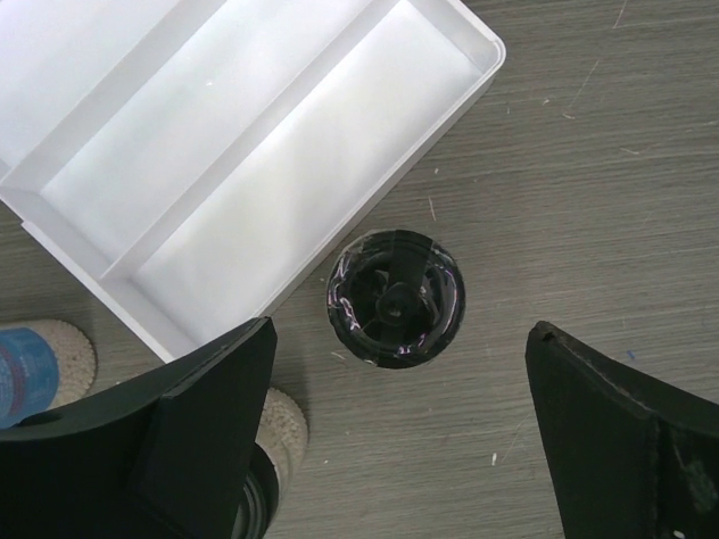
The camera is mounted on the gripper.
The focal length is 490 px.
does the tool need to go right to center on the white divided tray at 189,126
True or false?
false
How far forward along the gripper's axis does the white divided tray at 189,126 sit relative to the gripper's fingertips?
approx. 19.2 centimeters
